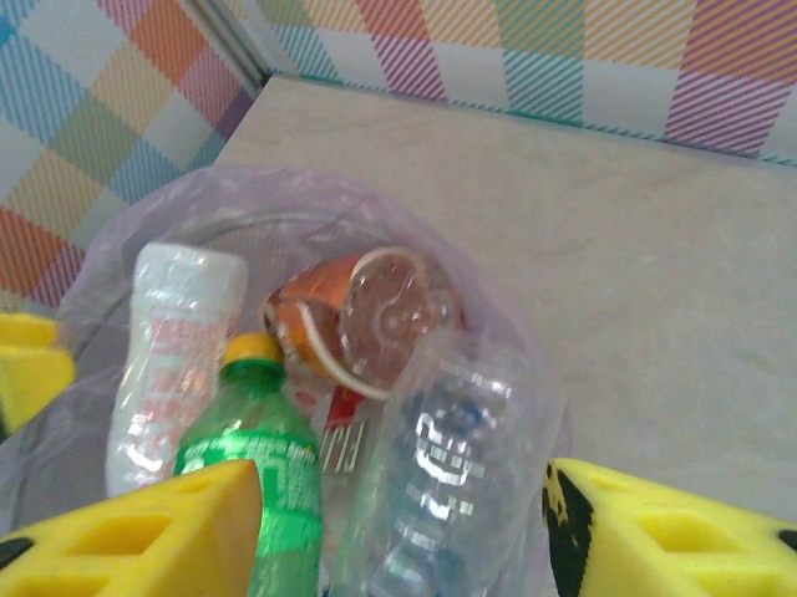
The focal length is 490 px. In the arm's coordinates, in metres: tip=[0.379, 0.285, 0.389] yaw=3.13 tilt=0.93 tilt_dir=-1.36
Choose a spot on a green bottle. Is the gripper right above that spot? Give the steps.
Green bottle: at (289, 493)
Where the gripper would land: (522, 520)
Offset right in the picture: about -0.071 m
Offset up in the picture: about 0.005 m
Picture right, in the arm's axes = (cos(yaw), sin(yaw)) = (cos(3.13), sin(3.13)) = (-1.000, 0.012)
Picture up, in the arm's axes = (-sin(yaw), cos(yaw)) = (-0.012, -1.000)
Move = offset right * picture right + offset up * picture up = -0.071 * (-1.000, 0.012) + 0.005 * (-0.012, -1.000) = (0.071, -0.006) m
New position = tip + move = (0.379, 0.285) + (0.071, -0.006) = (0.450, 0.279) m
Length of the move = sqrt(0.071^2 + (-0.006)^2) = 0.071 m
Lined up (within 0.02 m)? 0.071 >= 0.02, so no
